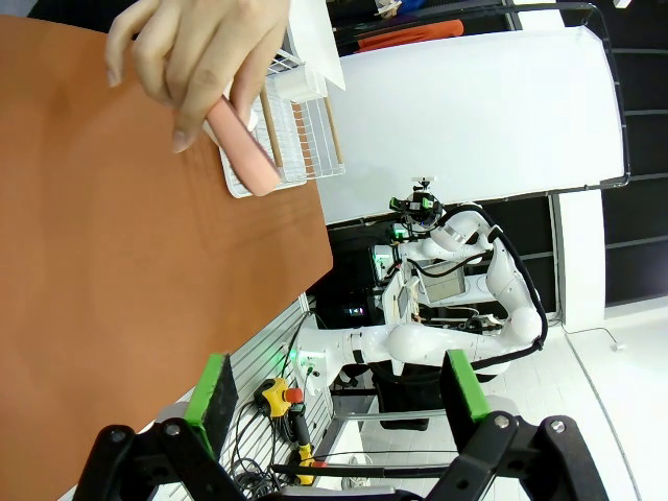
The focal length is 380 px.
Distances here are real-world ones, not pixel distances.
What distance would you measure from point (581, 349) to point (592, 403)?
85.0cm

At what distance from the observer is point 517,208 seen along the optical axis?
388.7 centimetres

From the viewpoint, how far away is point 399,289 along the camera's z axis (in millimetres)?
2452

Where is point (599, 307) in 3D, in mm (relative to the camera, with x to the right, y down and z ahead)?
(3001, 574, 3499)

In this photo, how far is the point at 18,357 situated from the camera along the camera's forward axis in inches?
11.86

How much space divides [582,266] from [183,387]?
163.34 inches

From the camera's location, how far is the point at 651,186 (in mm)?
2987

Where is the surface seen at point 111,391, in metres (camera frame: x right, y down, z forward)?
(-0.292, 0.179, 0.418)

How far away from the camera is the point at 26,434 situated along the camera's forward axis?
28.4cm

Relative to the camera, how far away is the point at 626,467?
5.881 feet

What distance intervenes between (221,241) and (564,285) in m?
4.031

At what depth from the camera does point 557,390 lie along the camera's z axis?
2.865 meters

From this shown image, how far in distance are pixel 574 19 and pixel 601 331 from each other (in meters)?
3.260

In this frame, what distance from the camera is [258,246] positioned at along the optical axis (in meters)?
0.841

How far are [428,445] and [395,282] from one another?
133.7 cm

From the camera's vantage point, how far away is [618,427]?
216.0 centimetres

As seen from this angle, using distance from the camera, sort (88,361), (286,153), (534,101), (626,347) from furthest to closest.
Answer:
(626,347)
(534,101)
(286,153)
(88,361)

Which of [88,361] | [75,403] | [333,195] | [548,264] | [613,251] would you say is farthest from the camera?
[548,264]

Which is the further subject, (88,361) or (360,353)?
(360,353)

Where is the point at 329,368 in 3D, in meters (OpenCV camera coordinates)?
(-0.010, 0.331, 1.083)

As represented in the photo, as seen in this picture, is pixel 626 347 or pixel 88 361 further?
pixel 626 347

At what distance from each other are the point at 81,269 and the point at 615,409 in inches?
138.76

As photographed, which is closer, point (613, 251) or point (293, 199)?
point (293, 199)
